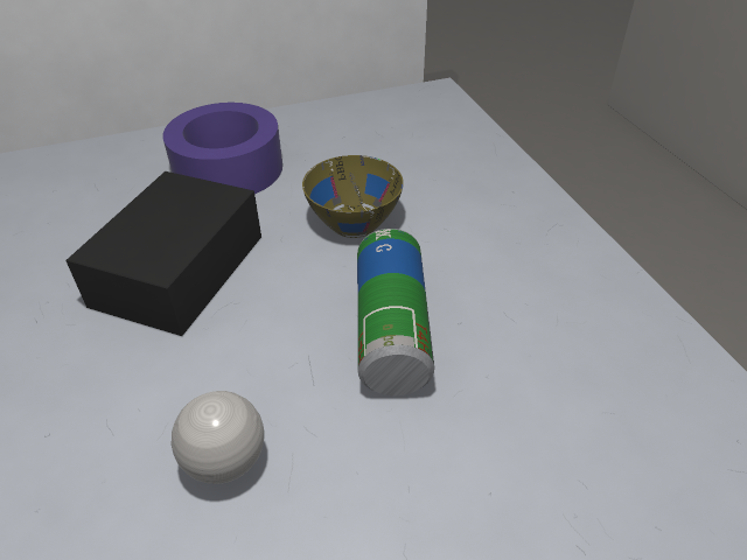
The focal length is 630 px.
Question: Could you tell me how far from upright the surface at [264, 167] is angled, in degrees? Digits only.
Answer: 0

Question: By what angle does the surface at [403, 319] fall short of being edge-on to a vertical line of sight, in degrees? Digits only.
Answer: 78

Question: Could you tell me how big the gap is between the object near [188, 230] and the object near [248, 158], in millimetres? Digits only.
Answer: 34

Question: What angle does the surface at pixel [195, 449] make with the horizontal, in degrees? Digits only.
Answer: 51

